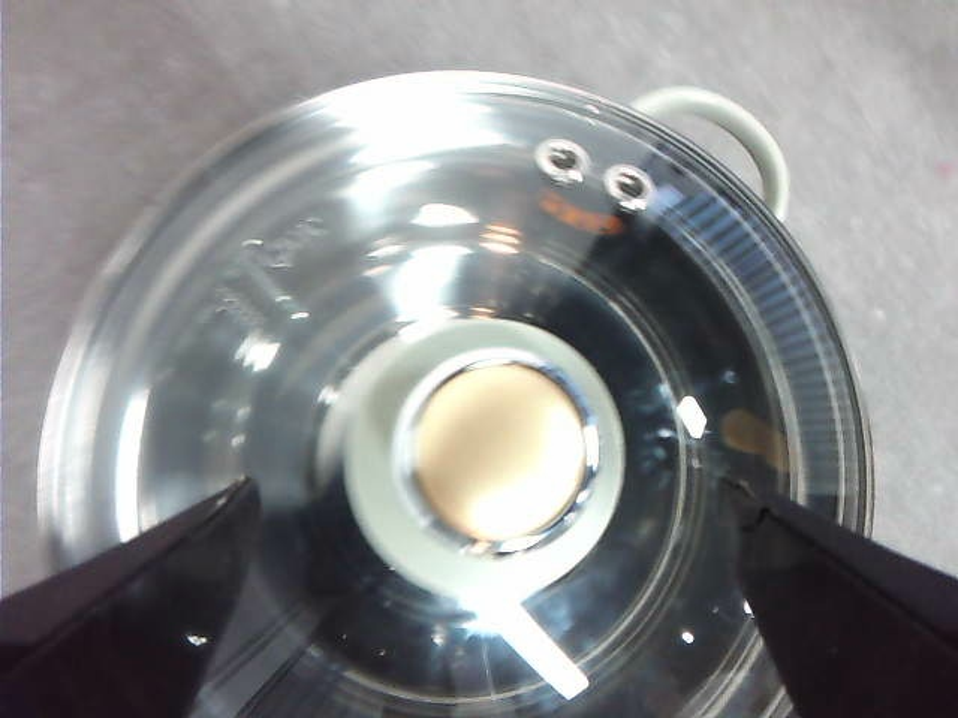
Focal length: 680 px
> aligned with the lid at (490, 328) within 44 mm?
Yep
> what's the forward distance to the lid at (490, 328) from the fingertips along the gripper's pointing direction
Around 0.046 m
